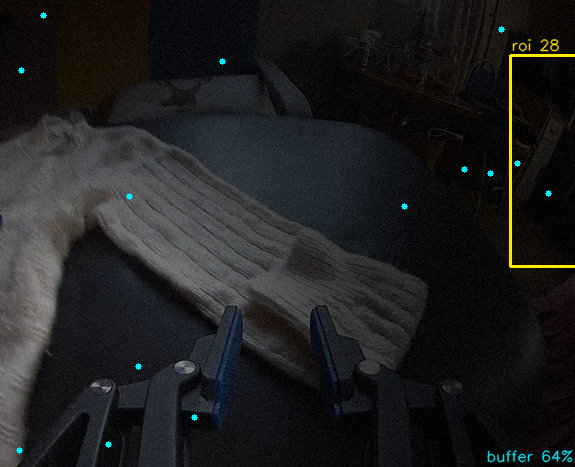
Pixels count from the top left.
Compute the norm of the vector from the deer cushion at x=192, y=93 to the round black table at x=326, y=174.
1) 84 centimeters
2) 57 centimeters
2
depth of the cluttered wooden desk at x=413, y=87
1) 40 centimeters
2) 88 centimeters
2
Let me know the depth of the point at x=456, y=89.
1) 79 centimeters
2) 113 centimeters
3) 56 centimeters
2
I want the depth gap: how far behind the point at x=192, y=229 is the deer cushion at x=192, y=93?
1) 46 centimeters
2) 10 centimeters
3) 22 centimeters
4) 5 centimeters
1
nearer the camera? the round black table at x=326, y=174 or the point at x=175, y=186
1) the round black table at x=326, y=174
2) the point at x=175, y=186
2
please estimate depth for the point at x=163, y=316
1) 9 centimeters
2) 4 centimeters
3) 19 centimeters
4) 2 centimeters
3
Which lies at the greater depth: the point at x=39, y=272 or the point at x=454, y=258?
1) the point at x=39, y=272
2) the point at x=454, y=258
2
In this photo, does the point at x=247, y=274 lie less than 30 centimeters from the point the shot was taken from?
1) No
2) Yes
2
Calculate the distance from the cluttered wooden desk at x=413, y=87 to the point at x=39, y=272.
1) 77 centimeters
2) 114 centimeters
2
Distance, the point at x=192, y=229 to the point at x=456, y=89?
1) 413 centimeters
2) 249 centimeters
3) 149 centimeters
3
